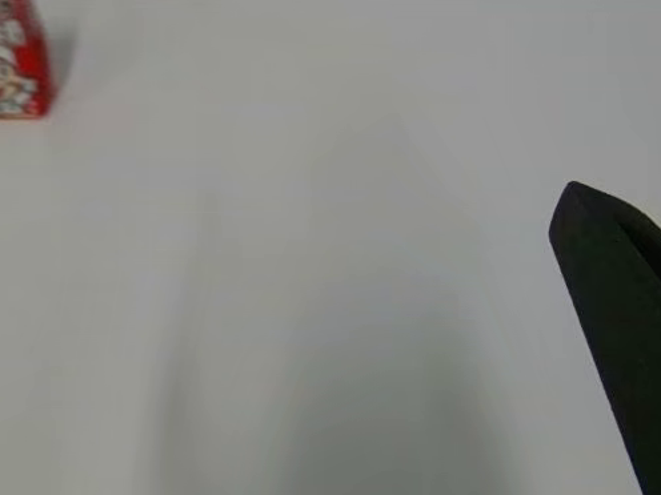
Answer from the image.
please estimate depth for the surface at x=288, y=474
12.5 in.
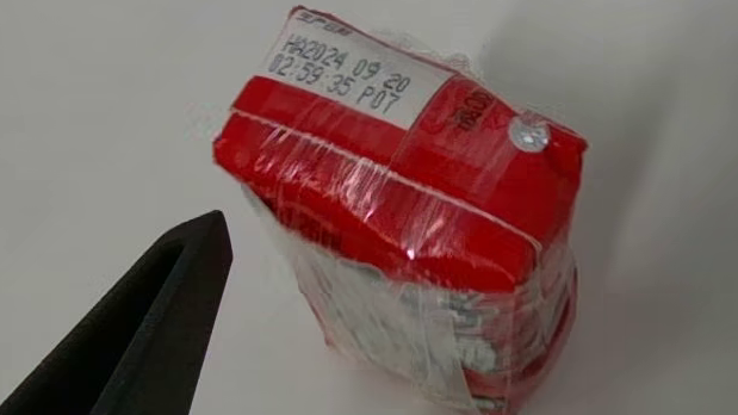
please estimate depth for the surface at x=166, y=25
10.1 in.
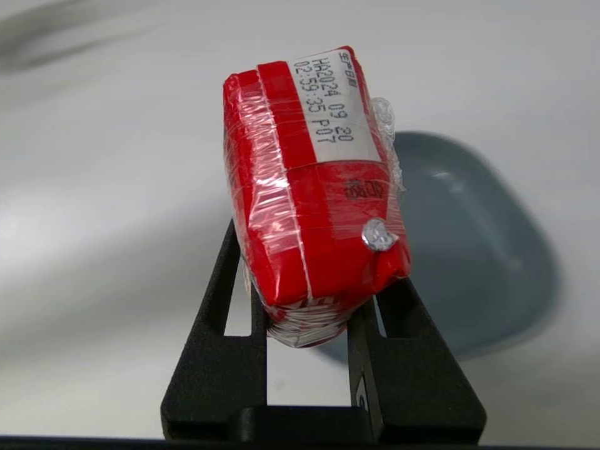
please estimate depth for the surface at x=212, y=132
11.6 in.
